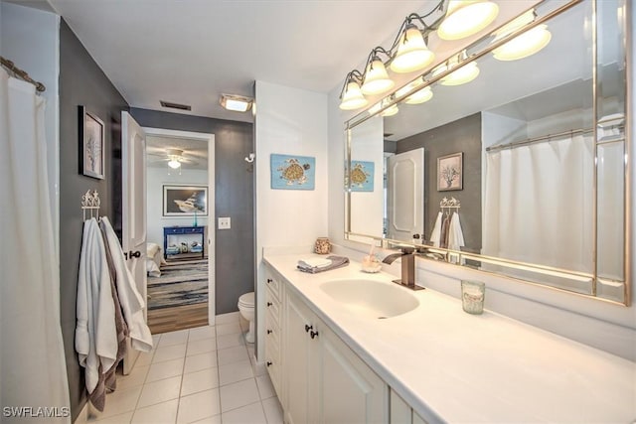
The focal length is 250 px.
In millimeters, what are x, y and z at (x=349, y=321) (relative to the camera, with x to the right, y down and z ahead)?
(105, 365, 833)

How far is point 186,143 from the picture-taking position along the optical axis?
149 inches

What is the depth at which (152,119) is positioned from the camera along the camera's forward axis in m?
2.55

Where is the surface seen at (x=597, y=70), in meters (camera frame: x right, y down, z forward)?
(0.76, -0.39, 0.68)

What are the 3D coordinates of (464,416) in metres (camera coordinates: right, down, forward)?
(0.27, 0.37, 0.45)

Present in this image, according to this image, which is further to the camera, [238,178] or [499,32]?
[238,178]

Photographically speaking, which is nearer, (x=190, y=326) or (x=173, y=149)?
(x=190, y=326)

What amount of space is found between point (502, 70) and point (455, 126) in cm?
25

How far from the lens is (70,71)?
4.49 feet

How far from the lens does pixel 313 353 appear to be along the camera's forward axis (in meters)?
1.02

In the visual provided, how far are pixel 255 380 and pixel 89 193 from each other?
67.2 inches

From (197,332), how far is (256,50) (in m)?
2.61

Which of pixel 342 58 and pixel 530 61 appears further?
pixel 342 58

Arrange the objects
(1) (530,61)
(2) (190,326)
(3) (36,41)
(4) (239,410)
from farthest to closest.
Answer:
1. (2) (190,326)
2. (4) (239,410)
3. (3) (36,41)
4. (1) (530,61)

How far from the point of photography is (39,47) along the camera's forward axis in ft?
3.97

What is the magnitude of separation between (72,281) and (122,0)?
147 centimetres

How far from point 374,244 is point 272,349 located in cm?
95

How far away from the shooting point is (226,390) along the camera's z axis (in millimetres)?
1731

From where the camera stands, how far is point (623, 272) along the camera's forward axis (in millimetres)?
631

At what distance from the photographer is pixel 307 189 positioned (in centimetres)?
211

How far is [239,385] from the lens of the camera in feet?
5.85

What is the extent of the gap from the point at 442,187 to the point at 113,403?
2.39 m

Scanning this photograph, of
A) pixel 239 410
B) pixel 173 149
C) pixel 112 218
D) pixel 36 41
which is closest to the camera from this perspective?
pixel 36 41
